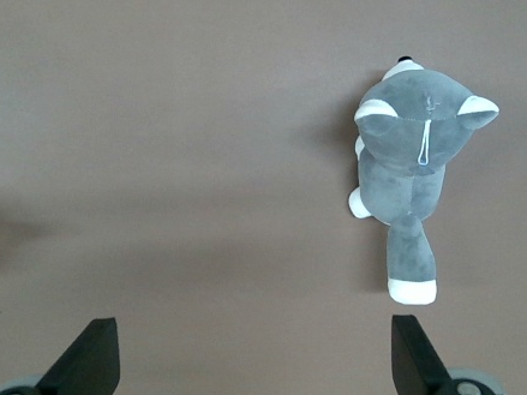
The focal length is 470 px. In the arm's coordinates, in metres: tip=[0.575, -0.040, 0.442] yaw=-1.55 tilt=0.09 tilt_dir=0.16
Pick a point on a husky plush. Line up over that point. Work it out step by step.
Husky plush: at (418, 117)
Where the gripper would land: (279, 190)
Offset right in the image ≈ 0.139 m
Offset up in the image ≈ 0.086 m
Image right, in the arm's axes = (cos(yaw), sin(yaw)) = (cos(-1.55), sin(-1.55)) = (0.021, -1.000)
Image up, in the arm's axes = (-sin(yaw), cos(yaw)) = (1.000, 0.021)
Move = offset right × image right + offset up × image up = 0.139 × (0.021, -1.000) + 0.086 × (1.000, 0.021) = (0.089, -0.137) m
New position = tip + move = (0.575, -0.040) + (0.089, -0.137) = (0.664, -0.177) m
Length of the move = √(0.089² + (-0.137)²) = 0.163 m
Already lined up (within 0.02 m)? 0.163 ≥ 0.02, so no
